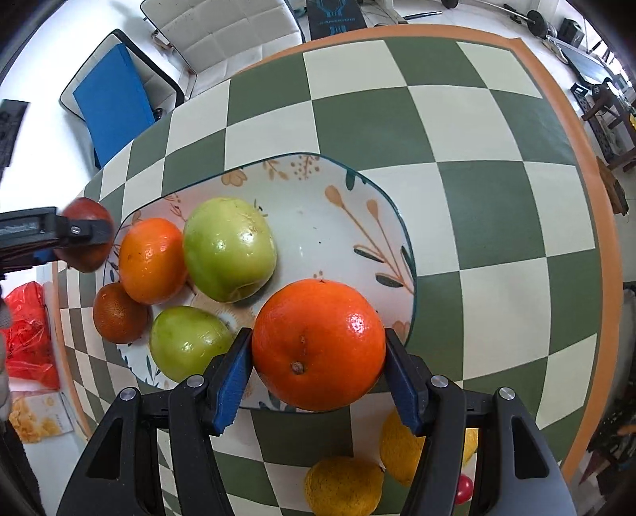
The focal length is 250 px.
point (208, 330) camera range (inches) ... 5.2
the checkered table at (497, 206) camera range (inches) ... 5.1
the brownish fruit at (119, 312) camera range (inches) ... 5.7
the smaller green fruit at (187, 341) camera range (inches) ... 4.9
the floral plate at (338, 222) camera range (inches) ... 5.7
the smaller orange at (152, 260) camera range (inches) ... 5.3
